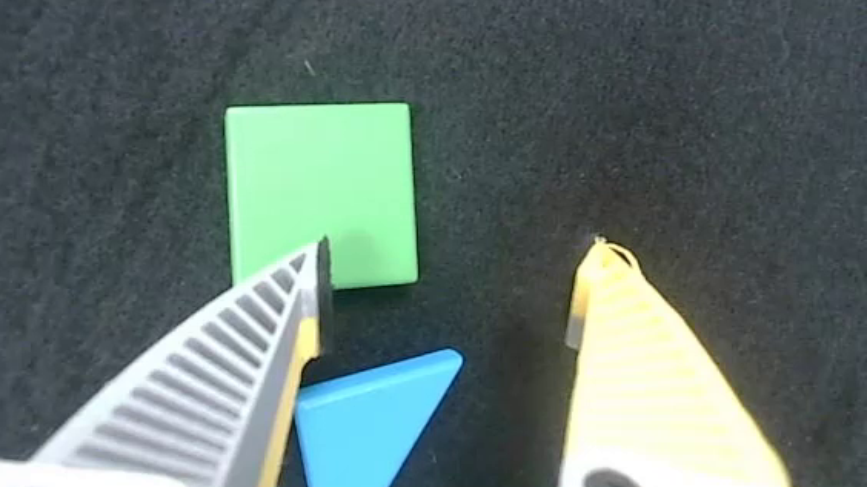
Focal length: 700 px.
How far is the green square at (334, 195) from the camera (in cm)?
13.1
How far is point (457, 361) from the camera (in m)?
0.135
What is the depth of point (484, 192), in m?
0.146
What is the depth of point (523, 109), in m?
0.149
